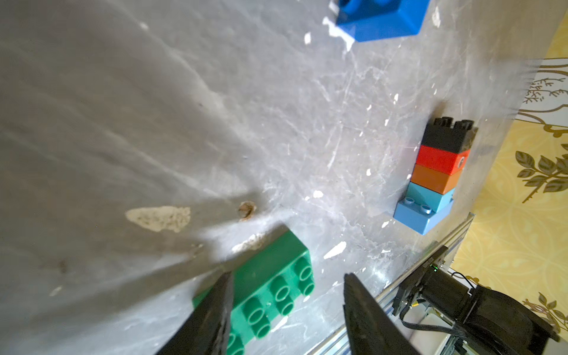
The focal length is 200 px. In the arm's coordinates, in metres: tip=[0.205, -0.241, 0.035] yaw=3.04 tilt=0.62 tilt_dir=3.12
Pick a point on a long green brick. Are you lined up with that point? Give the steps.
Long green brick: pixel (270, 286)
Going straight down, the gripper lands at: (269, 262)
Gap right in the image: about -0.003 m
Gap up in the image: about -0.009 m
Image right, in the arm's axes = (cos(yaw), sin(yaw)) = (cos(3.04), sin(3.04)) = (-0.995, 0.101)
Image up, in the arm's axes = (-sin(yaw), cos(yaw)) = (-0.101, -0.995)
Move = gap right * image right + gap up * image up = -0.003 * (-0.995, 0.101) + (-0.009) * (-0.101, -0.995) = (0.004, 0.009) m
Goal = tip + move = (0.205, -0.241) + (0.004, 0.009) = (0.209, -0.232) m
Distance to move = sqrt(0.004^2 + 0.009^2) = 0.010 m
Lined up (within 0.02 m)? 0.010 < 0.02, so yes
